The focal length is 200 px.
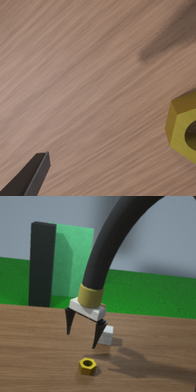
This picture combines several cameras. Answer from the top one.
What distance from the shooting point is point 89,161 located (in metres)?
0.16

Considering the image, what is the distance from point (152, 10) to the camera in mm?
112

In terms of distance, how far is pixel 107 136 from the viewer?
151mm

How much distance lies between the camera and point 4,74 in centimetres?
14.3

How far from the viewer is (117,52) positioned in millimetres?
125

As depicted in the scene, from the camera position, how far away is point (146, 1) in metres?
0.11

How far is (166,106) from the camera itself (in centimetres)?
13.4

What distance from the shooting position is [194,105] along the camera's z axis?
0.370 feet

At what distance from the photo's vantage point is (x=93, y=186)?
0.17m
